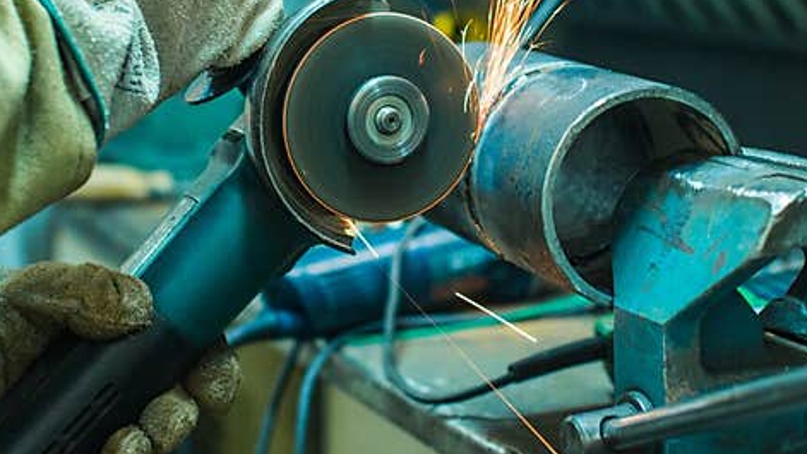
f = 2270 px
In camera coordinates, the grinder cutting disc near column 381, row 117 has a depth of 1.3 m.
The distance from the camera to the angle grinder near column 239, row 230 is 1.3 m.
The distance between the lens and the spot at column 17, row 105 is 1.1 m.
